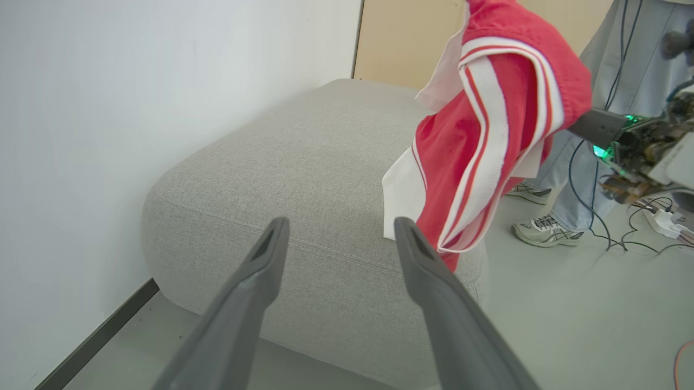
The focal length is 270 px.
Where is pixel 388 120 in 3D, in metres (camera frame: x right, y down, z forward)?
(0.105, -0.161, 0.645)

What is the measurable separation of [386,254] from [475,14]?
0.847ft

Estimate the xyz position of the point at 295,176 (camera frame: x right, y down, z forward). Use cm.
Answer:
(-7.7, -1.5, 40.8)

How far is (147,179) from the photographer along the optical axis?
0.49 metres

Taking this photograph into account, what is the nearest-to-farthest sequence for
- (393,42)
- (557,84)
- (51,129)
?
(557,84) < (51,129) < (393,42)

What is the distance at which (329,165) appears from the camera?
17.38 inches

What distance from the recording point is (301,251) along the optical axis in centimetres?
33.8

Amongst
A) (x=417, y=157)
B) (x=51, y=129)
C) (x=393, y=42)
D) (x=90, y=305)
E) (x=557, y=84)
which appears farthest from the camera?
(x=393, y=42)

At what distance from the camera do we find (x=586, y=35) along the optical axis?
4.091 ft

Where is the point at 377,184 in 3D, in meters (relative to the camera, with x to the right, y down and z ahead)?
(0.049, -0.003, 0.413)

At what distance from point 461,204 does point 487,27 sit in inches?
4.60

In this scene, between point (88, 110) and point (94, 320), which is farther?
point (94, 320)

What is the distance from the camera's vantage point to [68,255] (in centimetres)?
38.4

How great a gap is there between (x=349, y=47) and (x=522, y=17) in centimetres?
138.2

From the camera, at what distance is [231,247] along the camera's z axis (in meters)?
0.35

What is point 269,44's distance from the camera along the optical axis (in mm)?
725

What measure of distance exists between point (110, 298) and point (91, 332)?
6.4 cm

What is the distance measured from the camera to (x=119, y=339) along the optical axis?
486mm

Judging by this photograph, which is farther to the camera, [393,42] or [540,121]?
[393,42]

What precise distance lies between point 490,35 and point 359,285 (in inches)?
11.16

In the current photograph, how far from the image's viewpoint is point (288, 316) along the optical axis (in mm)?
368

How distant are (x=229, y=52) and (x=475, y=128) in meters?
0.60
